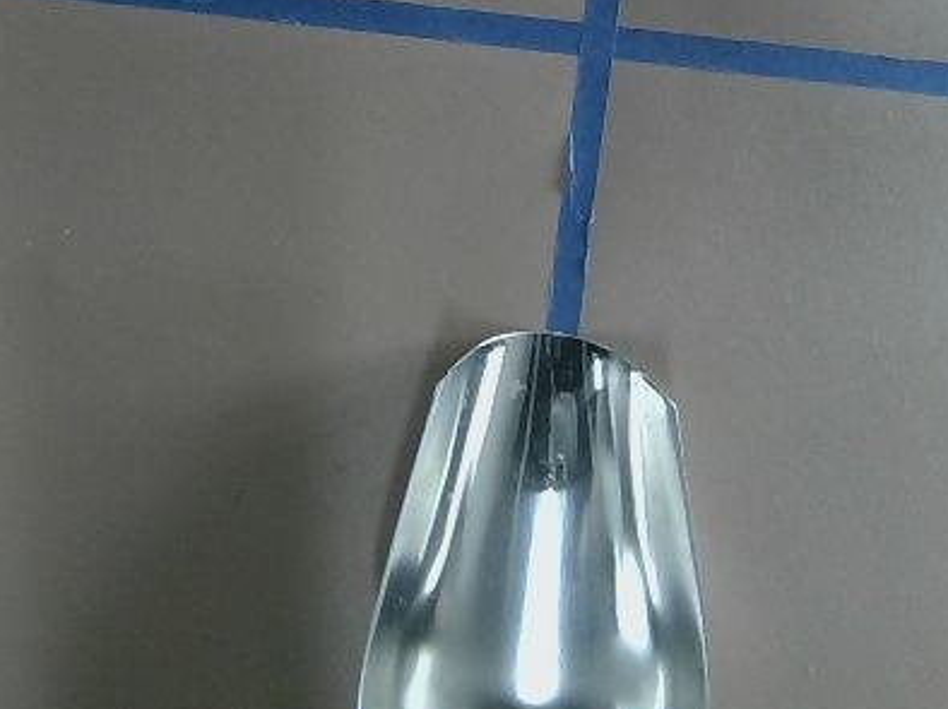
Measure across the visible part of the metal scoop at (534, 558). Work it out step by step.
Real size ~ 9.0 cm
Edges: (390, 558), (694, 558)
Apparent size = 694 - 390 = 304 px
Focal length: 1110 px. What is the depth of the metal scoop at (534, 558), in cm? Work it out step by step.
Distance from the camera = focal length * real size / apparent size = 1110 * 9.0 / 304 = 32.9 cm
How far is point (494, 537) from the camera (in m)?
0.319
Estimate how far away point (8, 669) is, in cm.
34.3
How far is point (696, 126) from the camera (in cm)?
33.6
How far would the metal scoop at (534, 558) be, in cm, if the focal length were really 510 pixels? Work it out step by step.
Distance from the camera = focal length * real size / apparent size = 510 * 9.0 / 304 = 15.1 cm
